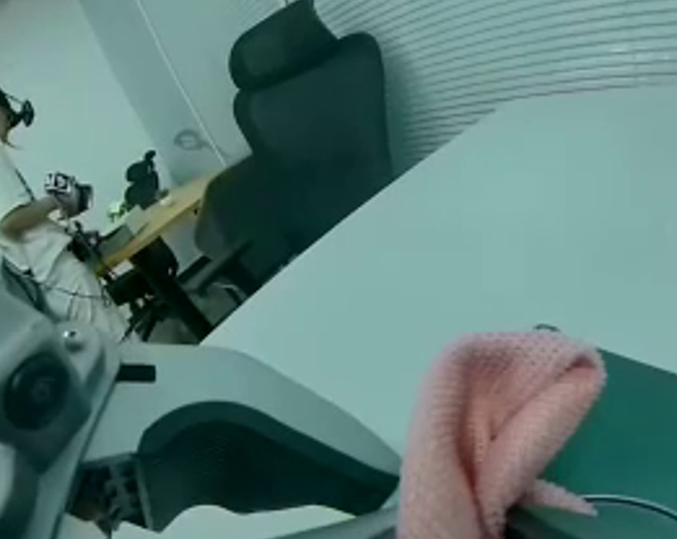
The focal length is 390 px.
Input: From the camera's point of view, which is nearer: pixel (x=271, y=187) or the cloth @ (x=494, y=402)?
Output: cloth @ (x=494, y=402)
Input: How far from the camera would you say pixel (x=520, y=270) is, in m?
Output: 0.281
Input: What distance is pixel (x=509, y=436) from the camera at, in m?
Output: 0.085
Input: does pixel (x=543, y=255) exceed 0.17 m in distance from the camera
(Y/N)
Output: Y
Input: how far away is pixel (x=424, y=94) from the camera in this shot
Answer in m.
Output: 0.929
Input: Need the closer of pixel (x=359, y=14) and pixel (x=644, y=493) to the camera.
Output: pixel (x=644, y=493)
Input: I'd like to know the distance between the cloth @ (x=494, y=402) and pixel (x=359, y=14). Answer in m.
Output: 1.075
